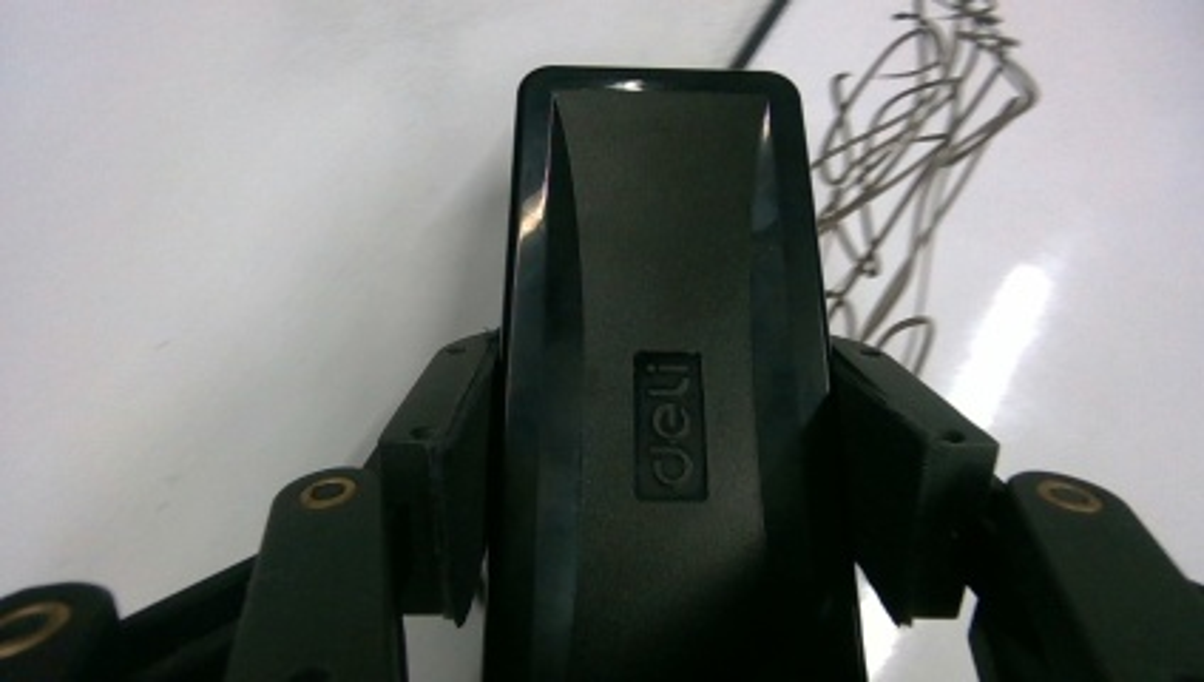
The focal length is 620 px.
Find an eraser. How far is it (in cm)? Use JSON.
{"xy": [660, 353], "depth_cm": 8.0}
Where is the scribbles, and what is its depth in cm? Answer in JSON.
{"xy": [910, 171], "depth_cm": 13.5}
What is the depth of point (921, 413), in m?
0.068
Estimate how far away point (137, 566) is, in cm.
11.5
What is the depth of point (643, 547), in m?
0.072
